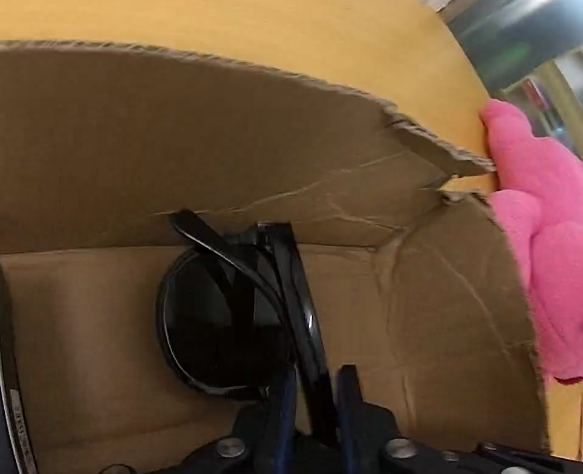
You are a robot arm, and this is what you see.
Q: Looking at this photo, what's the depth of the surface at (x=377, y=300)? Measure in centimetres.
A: It's 18.2 centimetres away.
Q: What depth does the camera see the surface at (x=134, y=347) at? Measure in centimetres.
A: 11.2 centimetres from the camera.
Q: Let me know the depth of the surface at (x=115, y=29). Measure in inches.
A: Estimated at 6.4 inches.
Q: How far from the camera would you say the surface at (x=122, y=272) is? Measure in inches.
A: I'd estimate 4.7 inches.
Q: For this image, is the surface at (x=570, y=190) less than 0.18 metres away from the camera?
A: no
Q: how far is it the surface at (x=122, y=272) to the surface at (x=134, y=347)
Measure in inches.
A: approx 1.0 inches
